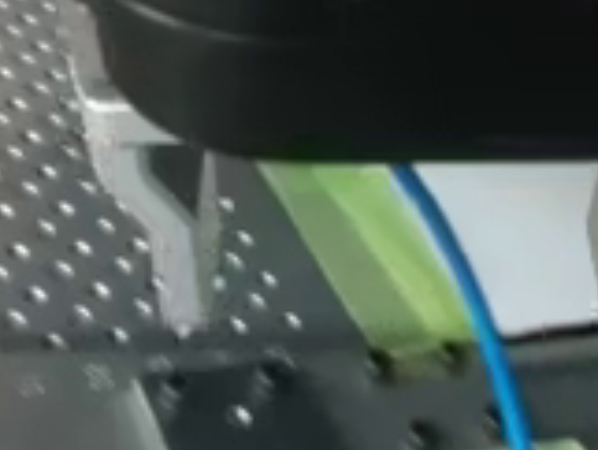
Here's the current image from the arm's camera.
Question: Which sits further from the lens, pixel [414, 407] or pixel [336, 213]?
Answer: pixel [336, 213]

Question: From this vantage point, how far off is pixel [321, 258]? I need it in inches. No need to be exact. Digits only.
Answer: 16

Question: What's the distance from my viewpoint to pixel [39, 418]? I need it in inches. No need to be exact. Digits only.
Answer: 12

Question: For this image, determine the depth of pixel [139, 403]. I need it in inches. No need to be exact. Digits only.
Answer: 13

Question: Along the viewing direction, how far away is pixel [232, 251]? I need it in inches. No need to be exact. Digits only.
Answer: 15

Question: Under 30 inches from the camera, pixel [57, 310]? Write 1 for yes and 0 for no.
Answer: 1

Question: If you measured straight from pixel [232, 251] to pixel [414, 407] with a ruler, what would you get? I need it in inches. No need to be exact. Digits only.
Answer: 3

